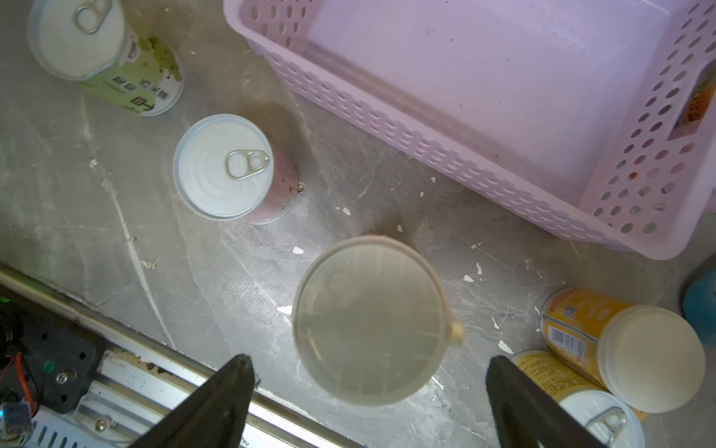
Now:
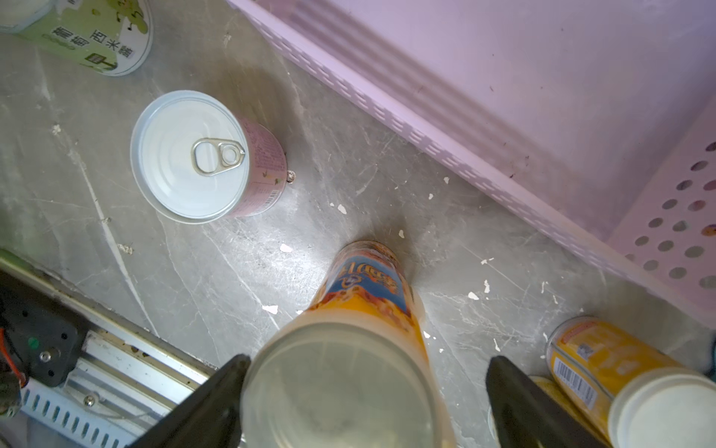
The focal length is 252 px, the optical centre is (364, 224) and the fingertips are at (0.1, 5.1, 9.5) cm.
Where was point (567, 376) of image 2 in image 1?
[560, 339]
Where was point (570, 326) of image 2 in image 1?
[556, 296]
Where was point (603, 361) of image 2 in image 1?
[585, 315]
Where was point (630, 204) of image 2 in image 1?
[585, 187]
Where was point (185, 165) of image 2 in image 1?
[219, 172]
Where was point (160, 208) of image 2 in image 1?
[196, 210]
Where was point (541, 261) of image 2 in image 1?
[521, 241]
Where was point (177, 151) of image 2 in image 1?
[212, 161]
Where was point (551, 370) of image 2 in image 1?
[547, 340]
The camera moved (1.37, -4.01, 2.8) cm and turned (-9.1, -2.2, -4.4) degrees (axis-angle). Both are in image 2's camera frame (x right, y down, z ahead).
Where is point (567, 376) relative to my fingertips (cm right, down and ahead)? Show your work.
In image 1: (560, 339)
Lens distortion: small
Corrected for the turn = (560, 339) rotated by (9.1, 2.2, 4.4) degrees = (555, 310)
Parallax in y = 310 − 376 = -66 px
Pixels from centre = 310 − 224 = 86 px
Depth = (focal length × move down − pixels from centre × move ahead) ÷ parallax = (252 × (-4.01) − 86 × 2.8) ÷ (-66) = (-1010.52 − 240.8) ÷ (-66) = -1251.32 ÷ (-66) = 19.0 cm
Right of the camera ≈ 15.3 cm
Down from the camera ≈ 10.7 cm
Offset = (right, down, depth) − fingertips = (15.3, 10.7, 19.0) − (0.1, 5.1, 9.5) = (15.2, 5.6, 9.5) cm
Would the fingertips close on that exact spot? no
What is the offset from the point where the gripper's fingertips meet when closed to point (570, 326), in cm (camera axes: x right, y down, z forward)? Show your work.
In image 1: (556, 296)
Lens distortion: small
Corrected for the turn = (556, 296) rotated by (9.1, 2.2, 4.4) degrees = (560, 270)
Parallax in y = 270 − 326 = -56 px
Pixels from centre = 270 − 224 = 46 px
Depth = (focal length × move down − pixels from centre × move ahead) ÷ parallax = (252 × (-4.01) − 46 × 2.8) ÷ (-56) = (-1010.52 − 128.8) ÷ (-56) = -1139.32 ÷ (-56) = 20.3 cm
Right of the camera ≈ 16.6 cm
Down from the camera ≈ 7.7 cm
Offset = (right, down, depth) − fingertips = (16.6, 7.7, 20.3) − (0.1, 5.1, 9.5) = (16.5, 2.6, 10.8) cm
Would the fingertips close on that exact spot? no
